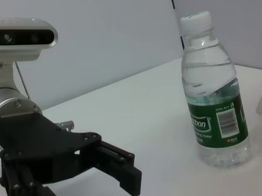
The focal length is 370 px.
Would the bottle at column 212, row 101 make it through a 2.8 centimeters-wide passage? No.
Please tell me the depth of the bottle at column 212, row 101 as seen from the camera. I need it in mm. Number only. 405
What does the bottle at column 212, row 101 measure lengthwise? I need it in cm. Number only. 17.9
